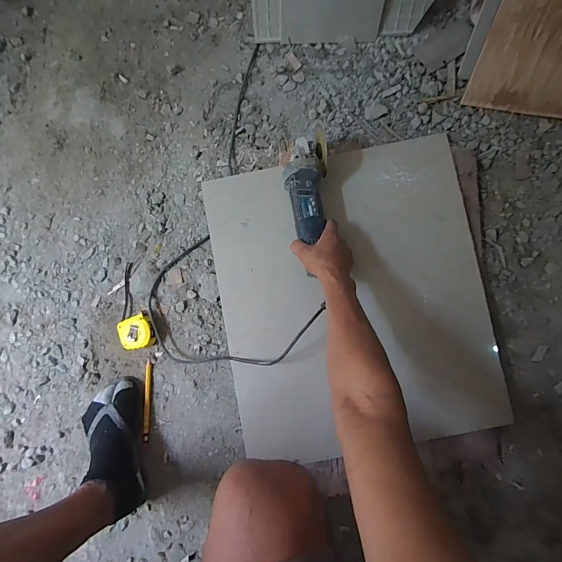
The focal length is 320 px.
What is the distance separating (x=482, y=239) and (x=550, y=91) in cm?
37.0

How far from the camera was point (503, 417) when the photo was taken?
60.7 centimetres

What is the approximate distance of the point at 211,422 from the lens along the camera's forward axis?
0.668 meters

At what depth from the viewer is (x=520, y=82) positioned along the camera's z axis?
71.2cm

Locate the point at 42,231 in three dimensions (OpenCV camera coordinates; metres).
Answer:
(-0.555, -0.115, 0.757)

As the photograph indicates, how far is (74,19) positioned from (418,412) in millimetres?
1226

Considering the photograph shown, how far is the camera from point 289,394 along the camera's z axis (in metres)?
0.637

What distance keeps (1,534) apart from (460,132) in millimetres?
1055

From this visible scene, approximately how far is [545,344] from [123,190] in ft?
3.210

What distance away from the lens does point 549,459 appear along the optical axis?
2.095ft

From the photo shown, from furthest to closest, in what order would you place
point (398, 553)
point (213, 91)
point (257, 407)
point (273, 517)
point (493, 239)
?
point (213, 91) > point (493, 239) > point (257, 407) > point (273, 517) > point (398, 553)

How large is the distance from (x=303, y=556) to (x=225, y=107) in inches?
32.54

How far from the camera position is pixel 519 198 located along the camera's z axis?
0.717 m

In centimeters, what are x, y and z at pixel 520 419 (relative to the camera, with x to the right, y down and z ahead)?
(48.0, 27.6, 64.9)

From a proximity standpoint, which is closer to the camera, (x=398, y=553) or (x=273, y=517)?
(x=398, y=553)

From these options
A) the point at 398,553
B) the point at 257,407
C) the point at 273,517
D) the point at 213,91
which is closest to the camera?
the point at 398,553

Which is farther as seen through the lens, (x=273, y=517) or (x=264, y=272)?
(x=264, y=272)

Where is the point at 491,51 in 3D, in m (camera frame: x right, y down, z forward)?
(0.440, -0.481, 0.678)

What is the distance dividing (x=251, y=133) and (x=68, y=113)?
1.493 ft

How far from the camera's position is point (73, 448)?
2.271ft

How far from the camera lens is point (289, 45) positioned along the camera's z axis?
30.38 inches

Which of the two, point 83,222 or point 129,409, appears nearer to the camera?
point 129,409

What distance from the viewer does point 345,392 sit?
0.408 metres
